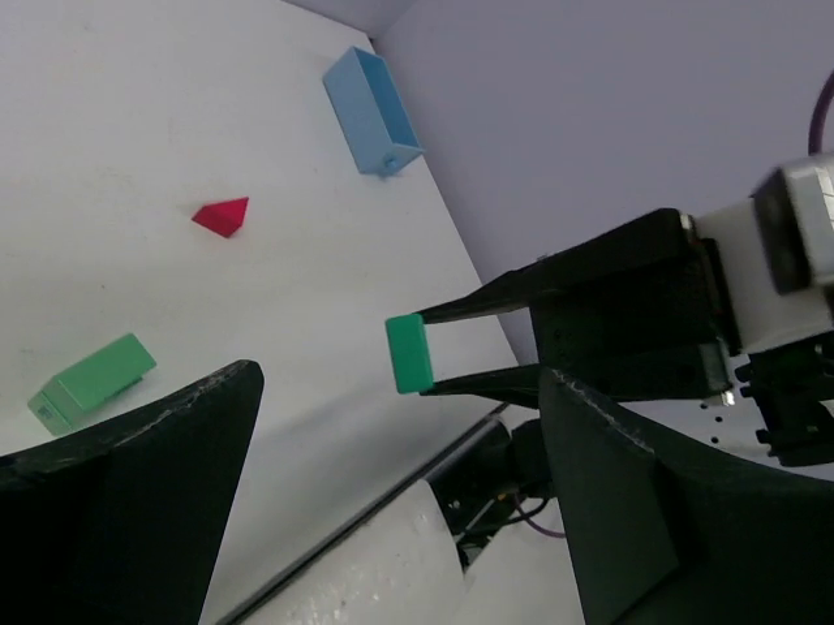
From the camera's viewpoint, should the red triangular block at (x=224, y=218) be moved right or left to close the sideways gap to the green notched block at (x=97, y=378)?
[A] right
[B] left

B

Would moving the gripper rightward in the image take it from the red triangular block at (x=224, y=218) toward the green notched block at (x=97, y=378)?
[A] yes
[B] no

B

